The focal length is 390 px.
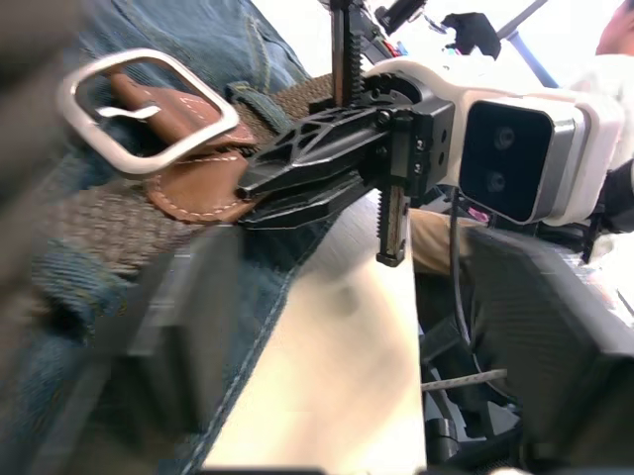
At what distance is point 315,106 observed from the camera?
177mm

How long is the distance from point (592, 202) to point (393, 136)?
7.8 centimetres

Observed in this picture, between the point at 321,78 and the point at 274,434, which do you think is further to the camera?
the point at 321,78

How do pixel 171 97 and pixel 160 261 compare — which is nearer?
pixel 160 261

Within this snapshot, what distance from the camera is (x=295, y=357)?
0.154 metres

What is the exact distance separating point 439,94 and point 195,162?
0.108 metres

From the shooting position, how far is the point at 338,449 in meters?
0.146

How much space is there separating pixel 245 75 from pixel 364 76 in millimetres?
77

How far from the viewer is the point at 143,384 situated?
0.058 meters

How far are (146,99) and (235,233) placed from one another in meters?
0.056

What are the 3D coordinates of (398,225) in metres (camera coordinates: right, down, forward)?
(0.039, -0.004, 0.178)

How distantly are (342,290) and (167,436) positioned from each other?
14.7 centimetres

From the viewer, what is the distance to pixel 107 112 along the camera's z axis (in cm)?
10.8

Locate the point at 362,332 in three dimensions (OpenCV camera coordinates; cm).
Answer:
(2.5, 5.1, 19.9)

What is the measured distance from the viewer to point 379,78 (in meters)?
0.174

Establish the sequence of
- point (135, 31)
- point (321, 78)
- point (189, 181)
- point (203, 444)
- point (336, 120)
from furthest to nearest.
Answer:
point (321, 78) → point (135, 31) → point (336, 120) → point (189, 181) → point (203, 444)

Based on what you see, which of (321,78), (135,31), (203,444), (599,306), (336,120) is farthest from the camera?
(321,78)

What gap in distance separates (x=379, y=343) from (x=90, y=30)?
18.9 cm

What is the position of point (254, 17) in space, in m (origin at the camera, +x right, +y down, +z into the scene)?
(-0.047, -0.169, 0.303)

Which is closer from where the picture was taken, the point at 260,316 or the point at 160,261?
the point at 160,261

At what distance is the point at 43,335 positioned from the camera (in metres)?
0.078

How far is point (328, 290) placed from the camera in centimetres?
19.6

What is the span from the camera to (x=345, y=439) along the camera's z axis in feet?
0.497
